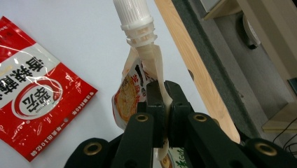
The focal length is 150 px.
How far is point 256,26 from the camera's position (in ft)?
3.77

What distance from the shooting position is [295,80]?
104.8 cm

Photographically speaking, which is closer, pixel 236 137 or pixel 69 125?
pixel 69 125

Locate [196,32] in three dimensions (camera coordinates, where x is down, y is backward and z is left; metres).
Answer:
(-0.479, -1.399, -0.449)

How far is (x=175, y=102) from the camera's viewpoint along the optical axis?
8.1 centimetres

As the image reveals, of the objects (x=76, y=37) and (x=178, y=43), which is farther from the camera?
(x=178, y=43)

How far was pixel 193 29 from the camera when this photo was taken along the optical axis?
54.99 inches

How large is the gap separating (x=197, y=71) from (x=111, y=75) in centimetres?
26.9

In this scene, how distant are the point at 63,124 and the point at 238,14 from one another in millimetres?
2085

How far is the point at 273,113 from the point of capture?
4.788ft

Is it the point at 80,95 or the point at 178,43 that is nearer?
the point at 80,95

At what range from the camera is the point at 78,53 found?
33.4 centimetres

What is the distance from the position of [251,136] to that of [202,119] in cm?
153.6

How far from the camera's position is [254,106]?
1.39 meters

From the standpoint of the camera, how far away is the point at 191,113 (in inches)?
2.95

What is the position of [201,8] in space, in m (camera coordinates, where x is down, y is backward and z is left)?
(-0.744, -1.471, -0.521)

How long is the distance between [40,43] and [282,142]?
1.76 metres
